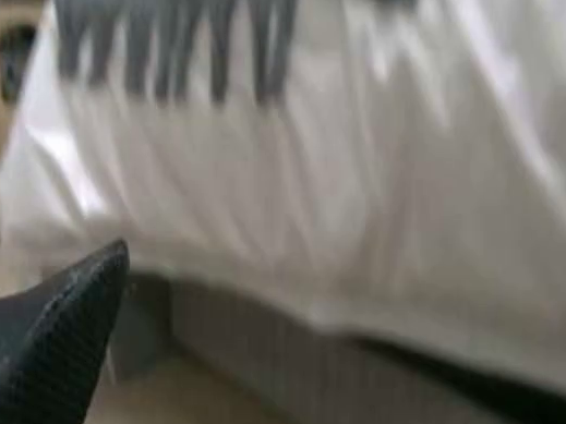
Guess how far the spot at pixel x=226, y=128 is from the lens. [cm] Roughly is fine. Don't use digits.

fifty-four centimetres

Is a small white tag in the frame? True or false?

false

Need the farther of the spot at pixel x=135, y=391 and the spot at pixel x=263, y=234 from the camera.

the spot at pixel x=135, y=391

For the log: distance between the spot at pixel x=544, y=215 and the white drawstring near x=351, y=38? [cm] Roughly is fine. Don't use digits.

not in frame

